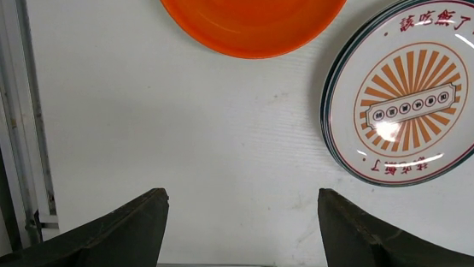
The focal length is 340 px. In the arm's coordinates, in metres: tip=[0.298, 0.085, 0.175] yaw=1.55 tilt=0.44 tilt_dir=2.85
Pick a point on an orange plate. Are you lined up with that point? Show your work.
Orange plate: pixel (252, 3)
Where the gripper would land: (223, 94)
Gap right in the picture ≈ 0.024 m
Gap up in the picture ≈ 0.074 m
Picture right, in the arm's axes = (cos(yaw), sin(yaw)) = (cos(1.55), sin(1.55)) = (0.021, 1.000)
Picture up, in the arm's axes = (-sin(yaw), cos(yaw)) = (-1.000, 0.021)
Move = gap right · picture right + gap up · picture up = 0.024 · (0.021, 1.000) + 0.074 · (-1.000, 0.021) = (-0.073, 0.026) m
Target = tip + move = (0.298, 0.085) + (-0.073, 0.026) = (0.225, 0.111) m
Distance to move = √((-0.073)² + 0.026²) = 0.077 m
Lined up (within 0.02 m)? 0.077 ≥ 0.02, so no
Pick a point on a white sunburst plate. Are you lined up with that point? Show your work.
White sunburst plate: pixel (418, 90)
Where the gripper would land: (223, 94)
Gap right in the picture ≈ 0.177 m
Gap up in the picture ≈ 0.001 m
Picture right, in the arm's axes = (cos(yaw), sin(yaw)) = (cos(1.55), sin(1.55)) = (0.021, 1.000)
Picture up, in the arm's axes = (-sin(yaw), cos(yaw)) = (-1.000, 0.021)
Move = gap right · picture right + gap up · picture up = 0.177 · (0.021, 1.000) + 0.001 · (-1.000, 0.021) = (0.003, 0.177) m
Target = tip + move = (0.298, 0.085) + (0.003, 0.177) = (0.301, 0.262) m
Distance to move = √(0.003² + 0.177²) = 0.177 m
Lined up (within 0.02 m)? 0.177 ≥ 0.02, so no
